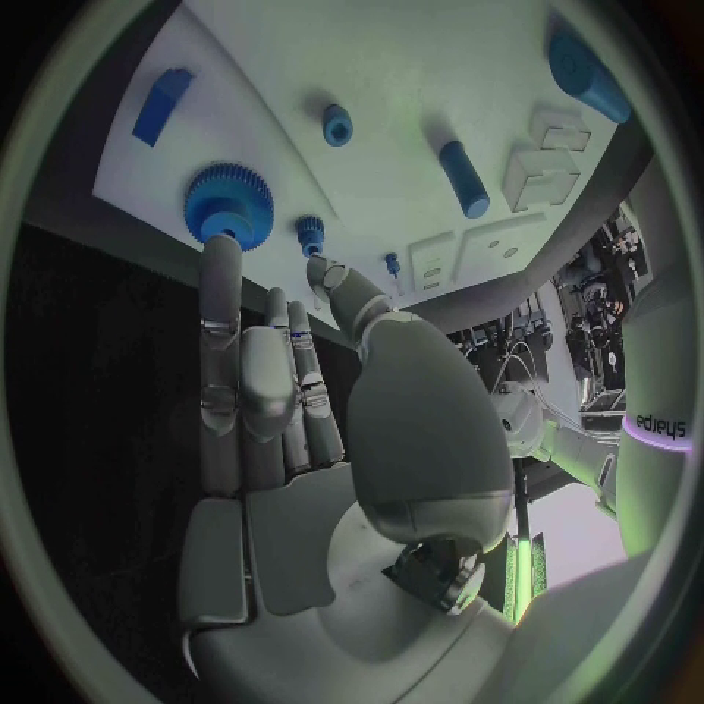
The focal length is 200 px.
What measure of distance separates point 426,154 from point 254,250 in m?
0.151

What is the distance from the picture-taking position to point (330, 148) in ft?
0.282

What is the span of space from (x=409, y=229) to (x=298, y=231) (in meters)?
0.107

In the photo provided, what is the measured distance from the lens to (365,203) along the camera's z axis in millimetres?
134

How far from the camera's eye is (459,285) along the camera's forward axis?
299 mm

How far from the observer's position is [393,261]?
208 millimetres

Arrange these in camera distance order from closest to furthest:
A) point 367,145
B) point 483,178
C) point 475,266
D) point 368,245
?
point 367,145 → point 483,178 → point 368,245 → point 475,266

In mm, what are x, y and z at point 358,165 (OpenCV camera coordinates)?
(7, -90, 99)

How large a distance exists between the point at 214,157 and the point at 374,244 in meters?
0.153

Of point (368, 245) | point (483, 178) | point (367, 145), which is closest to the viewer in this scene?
point (367, 145)

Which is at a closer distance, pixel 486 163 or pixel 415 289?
pixel 486 163

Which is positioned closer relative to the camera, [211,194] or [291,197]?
[211,194]

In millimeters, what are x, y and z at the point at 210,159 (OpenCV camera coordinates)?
(-79, -90, 78)

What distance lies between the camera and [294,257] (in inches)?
7.23

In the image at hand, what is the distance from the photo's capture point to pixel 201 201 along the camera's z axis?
0.295 ft

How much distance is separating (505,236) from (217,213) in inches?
11.23

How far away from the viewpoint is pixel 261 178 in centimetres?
10.2

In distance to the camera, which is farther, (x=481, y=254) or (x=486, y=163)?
(x=481, y=254)

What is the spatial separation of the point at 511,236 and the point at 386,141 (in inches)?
7.98

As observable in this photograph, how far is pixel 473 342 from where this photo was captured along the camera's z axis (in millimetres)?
1237

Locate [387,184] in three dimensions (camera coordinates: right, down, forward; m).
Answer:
(0.029, -0.093, 0.117)

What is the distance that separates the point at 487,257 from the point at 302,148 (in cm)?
25.8

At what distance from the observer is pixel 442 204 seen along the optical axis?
0.147m
